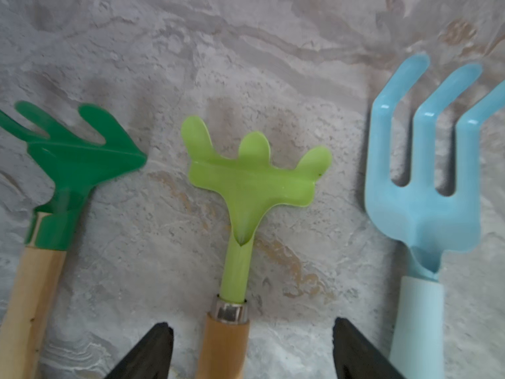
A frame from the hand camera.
Operator: To shift the view from the dark green rake at (77, 154) toward the blue hand fork at (421, 192), should the camera pan right or left?
Robot: right
Operator: Wedging a spacer between the lime-green rake at (249, 171) and the dark green rake at (77, 154), should it be placed just right or left of the lime-green rake at (249, 171) in the image?
Robot: left
Operator: Between the claim that the lime-green rake at (249, 171) is further left than the blue hand fork at (421, 192) and the claim that the blue hand fork at (421, 192) is further left than the lime-green rake at (249, 171), which is mistaken, the second claim or the first claim?
Robot: the second claim
